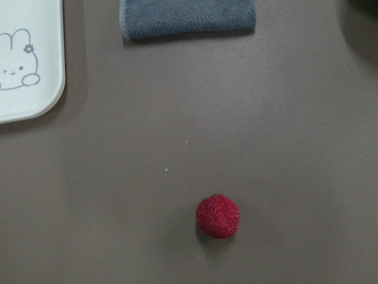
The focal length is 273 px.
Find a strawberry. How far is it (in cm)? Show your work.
Location: (218, 216)
Edge pixels: (217, 194), (217, 238)
Apparent size = 238 - 194 = 44 px
Actual size ≈ 3.1 cm
Distance = focal length · actual size / apparent size = 273 · 3.1 / 44 = 19.2 cm
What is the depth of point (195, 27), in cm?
24.3
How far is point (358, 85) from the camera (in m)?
0.227
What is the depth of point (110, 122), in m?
0.245
